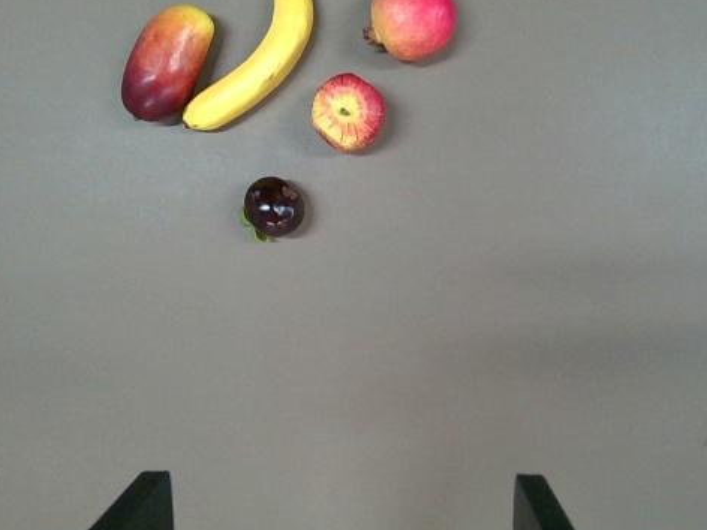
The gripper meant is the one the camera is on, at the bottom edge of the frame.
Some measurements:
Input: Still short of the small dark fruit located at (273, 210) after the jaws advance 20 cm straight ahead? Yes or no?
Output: Yes.
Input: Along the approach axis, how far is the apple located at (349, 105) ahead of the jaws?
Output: Around 39.1 cm forward.
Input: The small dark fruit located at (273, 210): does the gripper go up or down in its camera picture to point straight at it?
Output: Head up to aim at the small dark fruit located at (273, 210).
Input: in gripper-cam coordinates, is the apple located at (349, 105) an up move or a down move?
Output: Move up in the image.
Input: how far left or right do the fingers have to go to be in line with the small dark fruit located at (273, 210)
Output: That's 9.4 cm to the left.
